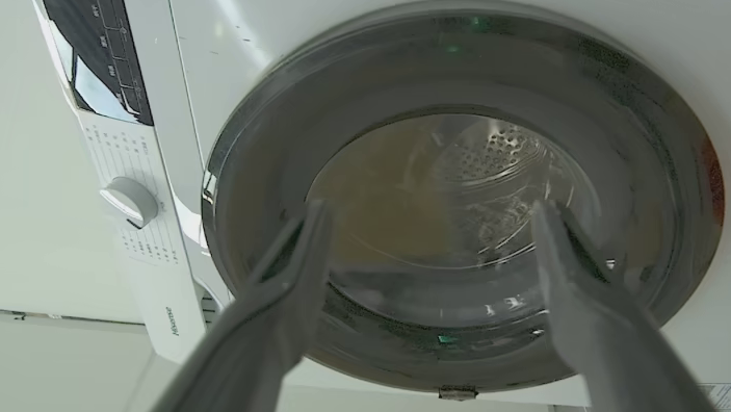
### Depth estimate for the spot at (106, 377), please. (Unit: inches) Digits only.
63.5

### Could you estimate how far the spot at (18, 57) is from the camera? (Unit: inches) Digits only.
46.3

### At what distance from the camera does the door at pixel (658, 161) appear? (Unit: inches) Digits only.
15.8

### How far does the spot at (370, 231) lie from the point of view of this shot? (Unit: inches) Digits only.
23.0

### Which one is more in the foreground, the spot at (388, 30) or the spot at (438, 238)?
spot at (388, 30)

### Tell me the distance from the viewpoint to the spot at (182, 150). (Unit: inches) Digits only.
19.9

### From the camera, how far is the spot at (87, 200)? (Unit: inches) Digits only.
54.9

